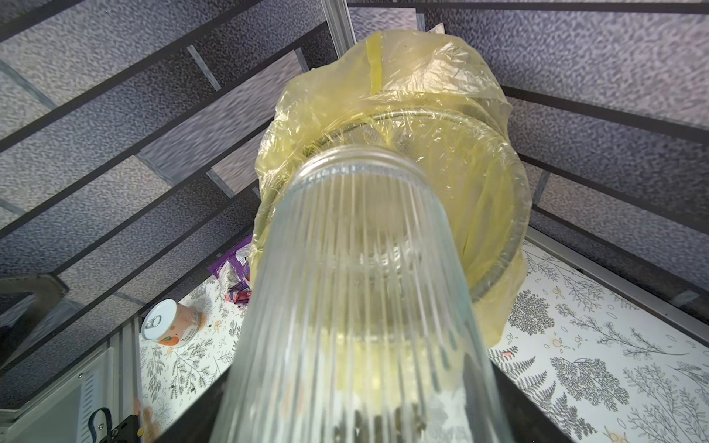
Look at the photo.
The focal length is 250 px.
**What is the Euclidean distance between pixel 488,21 and the pull-tab tin can at 169,322? Use meters. Tell me briefly.**
It comes to 0.697 meters.

**What's the extra depth of pixel 197,119 beyond pixel 271,132? Use meters. Tell me briefly.**
Roughly 0.213 meters.

**Depth reading at the pull-tab tin can at 169,322? Use meters. Tell me briefly.**
It's roughly 0.477 meters from the lens.

**Estimate the distance that separates pixel 240,24 and pixel 599,196. Use meters. Tell me briefly.**
0.619 meters

**Depth to pixel 599,196, please. Use meters. Tell me briefly.**
Roughly 0.344 meters from the viewpoint.

**I want to know how far pixel 648,114 is from the camera. Use meters. Tell me briefly.**
Around 0.258 meters.

**Depth estimate for pixel 488,21, please. Use meters. Tell me briefly.**
I'd estimate 0.320 meters.

**hey which is further back, pixel 571,367 or pixel 240,24
Tell me briefly.**
Pixel 240,24 is more distant.

